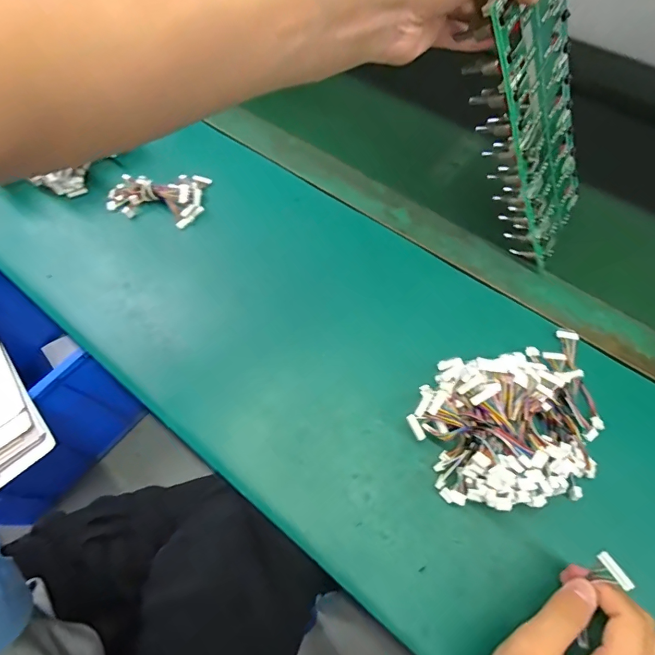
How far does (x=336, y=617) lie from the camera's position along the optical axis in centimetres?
91.7

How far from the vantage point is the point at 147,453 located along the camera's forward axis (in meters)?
1.167

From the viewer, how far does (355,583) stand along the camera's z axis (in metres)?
0.334

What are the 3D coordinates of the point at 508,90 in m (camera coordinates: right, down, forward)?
(0.123, -0.162, 0.285)

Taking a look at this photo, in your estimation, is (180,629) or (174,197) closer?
(180,629)

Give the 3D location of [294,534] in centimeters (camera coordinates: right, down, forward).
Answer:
(-2.7, 17.4, 35.1)

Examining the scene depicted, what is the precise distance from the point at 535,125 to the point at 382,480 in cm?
31.6

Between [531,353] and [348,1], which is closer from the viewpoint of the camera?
[348,1]

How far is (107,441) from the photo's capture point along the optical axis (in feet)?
3.476

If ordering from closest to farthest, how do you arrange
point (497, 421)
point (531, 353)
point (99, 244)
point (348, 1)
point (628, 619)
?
point (348, 1) → point (628, 619) → point (497, 421) → point (531, 353) → point (99, 244)

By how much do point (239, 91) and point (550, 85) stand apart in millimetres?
252

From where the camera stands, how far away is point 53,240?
49.4 centimetres

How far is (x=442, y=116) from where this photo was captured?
489 mm

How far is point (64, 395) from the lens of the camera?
878 mm

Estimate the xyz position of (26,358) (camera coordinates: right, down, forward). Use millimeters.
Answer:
(-870, 90, 1207)

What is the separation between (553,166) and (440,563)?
0.360 m

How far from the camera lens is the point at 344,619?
2.982ft

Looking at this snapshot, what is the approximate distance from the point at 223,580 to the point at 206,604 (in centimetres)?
2.6

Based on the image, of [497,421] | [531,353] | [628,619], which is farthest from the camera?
[531,353]

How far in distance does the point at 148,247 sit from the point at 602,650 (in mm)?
526

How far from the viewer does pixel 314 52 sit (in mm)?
233

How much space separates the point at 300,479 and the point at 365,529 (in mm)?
68

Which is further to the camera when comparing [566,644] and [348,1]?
[566,644]
